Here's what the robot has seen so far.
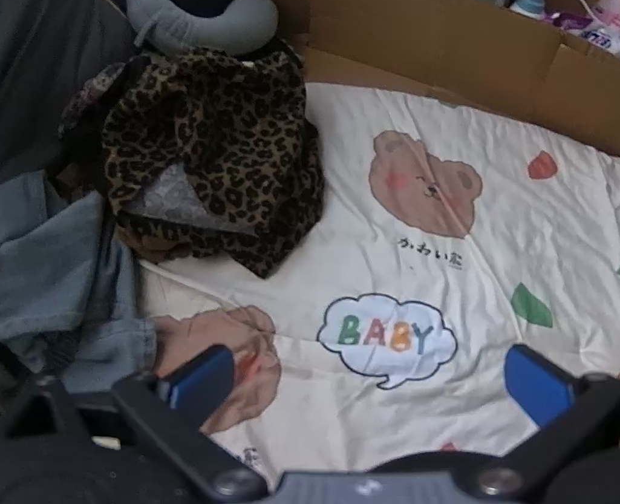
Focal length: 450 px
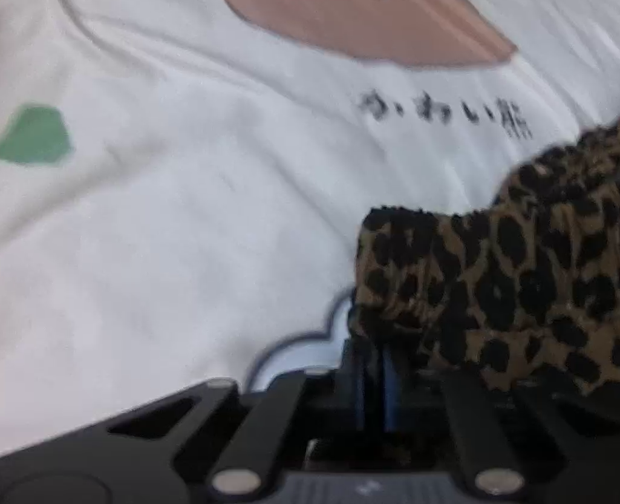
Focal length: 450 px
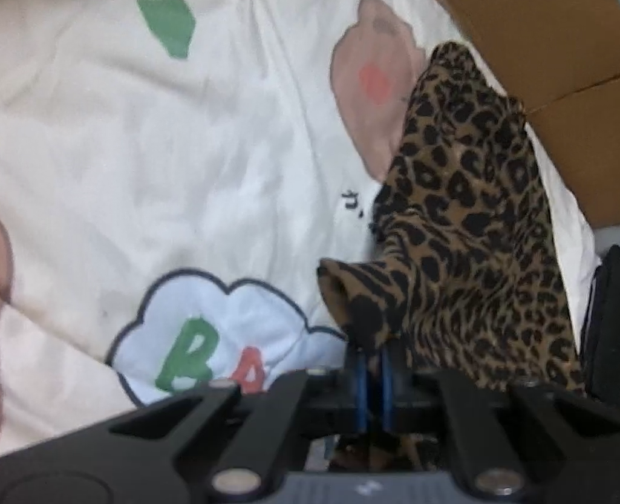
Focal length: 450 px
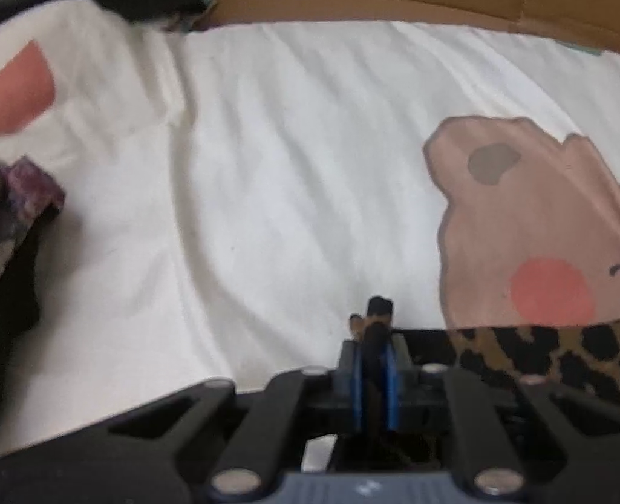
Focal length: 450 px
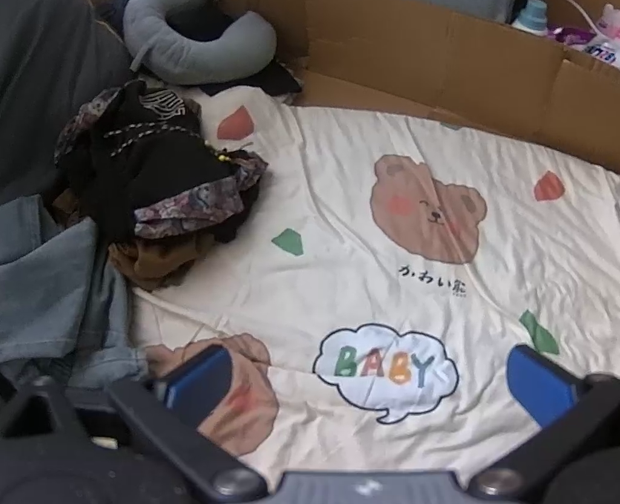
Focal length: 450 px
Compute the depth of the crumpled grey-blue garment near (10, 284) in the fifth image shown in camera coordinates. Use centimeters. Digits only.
43.7
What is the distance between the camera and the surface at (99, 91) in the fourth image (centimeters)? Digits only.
24.1
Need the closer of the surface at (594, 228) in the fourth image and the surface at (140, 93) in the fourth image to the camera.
surface at (594, 228) in the fourth image
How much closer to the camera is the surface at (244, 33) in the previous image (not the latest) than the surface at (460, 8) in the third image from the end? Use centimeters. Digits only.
22.9
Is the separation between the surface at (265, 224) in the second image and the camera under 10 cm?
No
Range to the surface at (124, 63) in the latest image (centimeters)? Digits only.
65.8
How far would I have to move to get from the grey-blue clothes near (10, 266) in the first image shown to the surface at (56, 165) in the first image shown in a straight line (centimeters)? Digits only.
21.8
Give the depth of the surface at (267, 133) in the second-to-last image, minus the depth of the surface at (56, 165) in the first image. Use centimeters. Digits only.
-42.4
